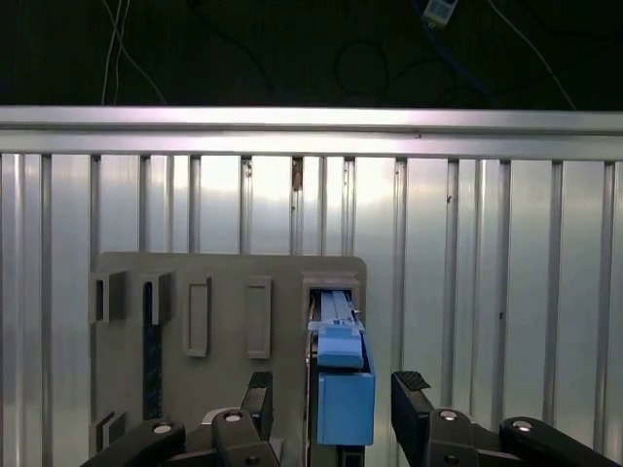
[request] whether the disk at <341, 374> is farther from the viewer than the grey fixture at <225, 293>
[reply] No
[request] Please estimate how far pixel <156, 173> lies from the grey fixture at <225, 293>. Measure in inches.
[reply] Approx. 4.3 in
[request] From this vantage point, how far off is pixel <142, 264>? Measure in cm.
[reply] Approx. 29.6 cm
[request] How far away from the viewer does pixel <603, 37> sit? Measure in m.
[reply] Approx. 1.102 m
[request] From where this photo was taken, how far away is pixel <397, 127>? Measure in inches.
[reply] Approx. 11.6 in
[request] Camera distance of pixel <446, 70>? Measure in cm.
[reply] Approx. 111.6 cm
